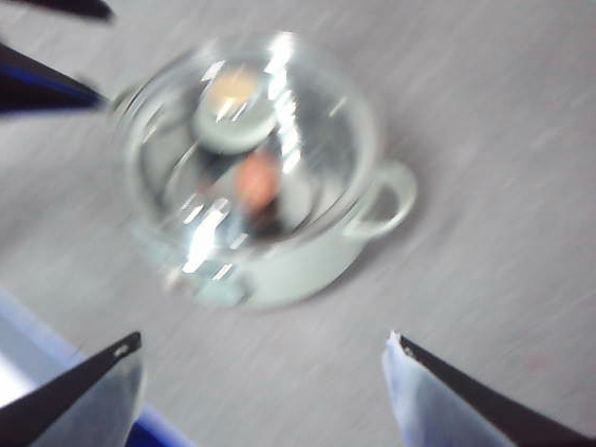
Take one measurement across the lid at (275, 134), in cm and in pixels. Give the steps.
Physical size ≈ 22.5 cm
Opposite edges: (129, 186), (365, 103)
Size in pixels = √((365 - 129)² + (186 - 103)²) = 250 px
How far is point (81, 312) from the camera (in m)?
0.52
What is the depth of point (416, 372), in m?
0.11
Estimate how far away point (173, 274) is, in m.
0.41
